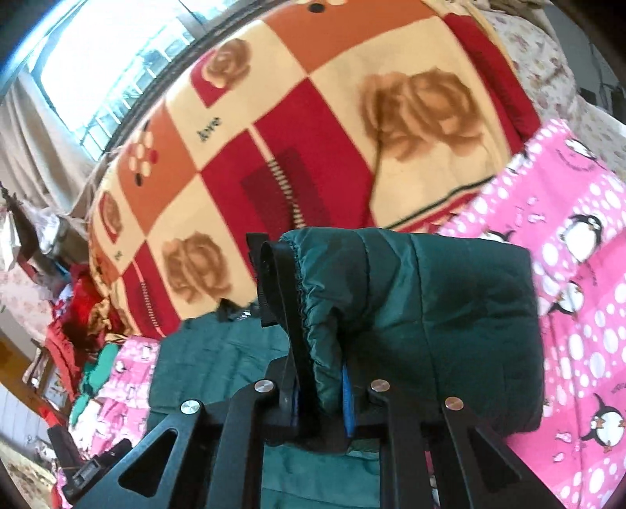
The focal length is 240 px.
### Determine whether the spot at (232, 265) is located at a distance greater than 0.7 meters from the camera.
no

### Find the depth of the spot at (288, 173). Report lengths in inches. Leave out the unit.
13

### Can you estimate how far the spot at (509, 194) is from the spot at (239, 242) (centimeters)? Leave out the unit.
41

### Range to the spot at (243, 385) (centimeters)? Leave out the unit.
26

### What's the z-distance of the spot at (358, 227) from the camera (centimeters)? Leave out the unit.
34

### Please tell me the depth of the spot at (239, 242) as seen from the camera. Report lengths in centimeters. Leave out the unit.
40

